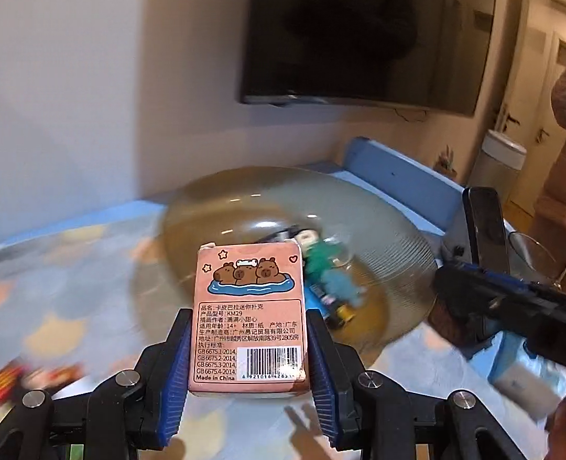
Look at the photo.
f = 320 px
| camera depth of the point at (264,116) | 0.496 metres |
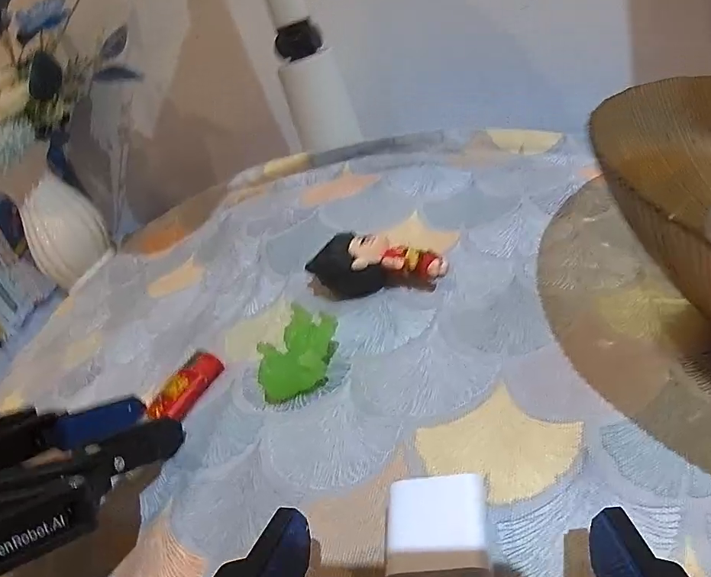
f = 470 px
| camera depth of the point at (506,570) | 0.108 metres |
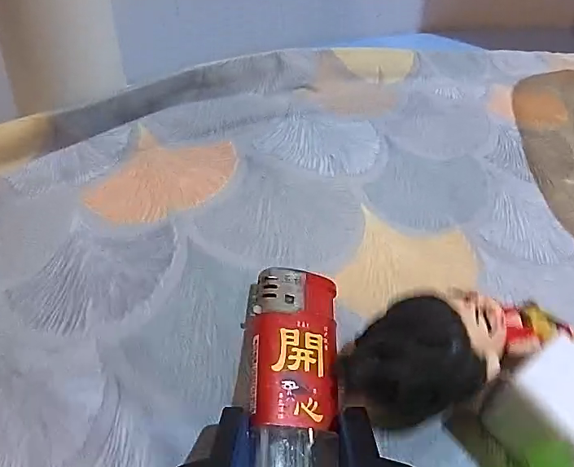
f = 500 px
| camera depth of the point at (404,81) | 0.239 metres |
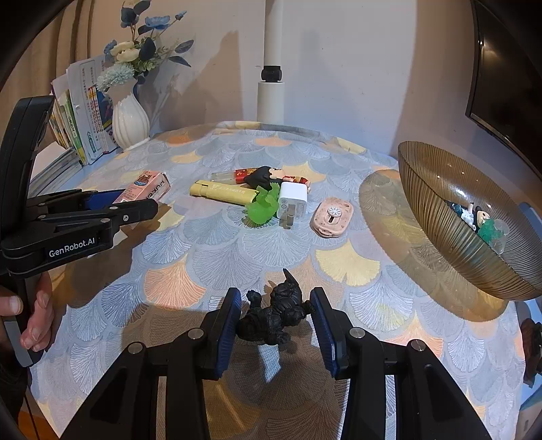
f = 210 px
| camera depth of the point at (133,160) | 0.304 metres |
